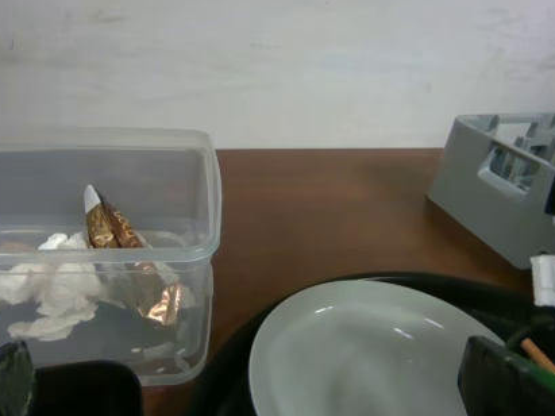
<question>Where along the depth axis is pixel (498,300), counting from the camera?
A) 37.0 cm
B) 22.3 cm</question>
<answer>A) 37.0 cm</answer>
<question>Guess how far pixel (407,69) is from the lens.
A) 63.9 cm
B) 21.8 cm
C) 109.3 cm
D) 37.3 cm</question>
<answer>A) 63.9 cm</answer>
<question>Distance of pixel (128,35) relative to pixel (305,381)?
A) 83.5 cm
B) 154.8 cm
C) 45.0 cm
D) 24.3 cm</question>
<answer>C) 45.0 cm</answer>
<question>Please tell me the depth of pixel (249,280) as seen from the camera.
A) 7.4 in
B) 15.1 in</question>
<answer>B) 15.1 in</answer>
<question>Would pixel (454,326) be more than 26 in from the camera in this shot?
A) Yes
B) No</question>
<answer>B) No</answer>
